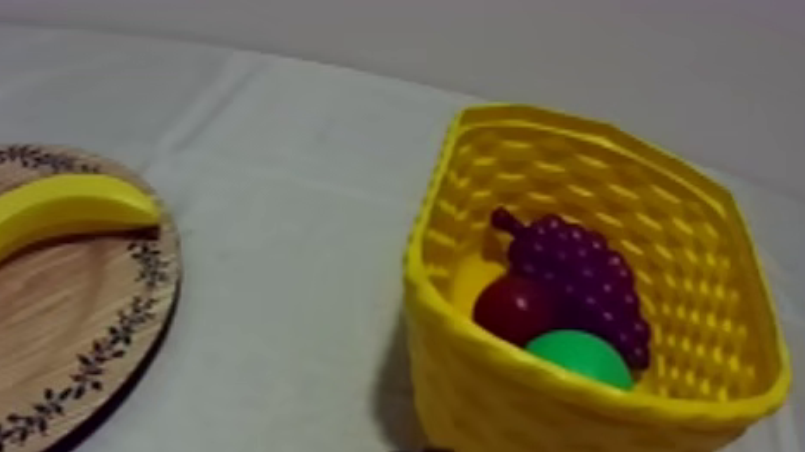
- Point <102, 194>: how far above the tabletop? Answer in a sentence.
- Its height is 1.5 inches.
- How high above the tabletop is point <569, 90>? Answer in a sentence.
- Its height is 1.3 inches.
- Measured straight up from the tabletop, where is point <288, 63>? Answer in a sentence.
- Its height is 0.0 inches.
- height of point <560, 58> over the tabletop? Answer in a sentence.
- Its height is 2.3 inches.
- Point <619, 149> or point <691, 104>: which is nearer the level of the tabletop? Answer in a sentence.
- It's point <691, 104>.
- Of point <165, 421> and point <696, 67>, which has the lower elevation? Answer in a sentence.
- Point <165, 421> is lower.
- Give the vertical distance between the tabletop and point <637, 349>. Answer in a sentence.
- It's 1.0 inches up.
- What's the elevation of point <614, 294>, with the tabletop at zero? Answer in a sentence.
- It's 1.7 inches up.
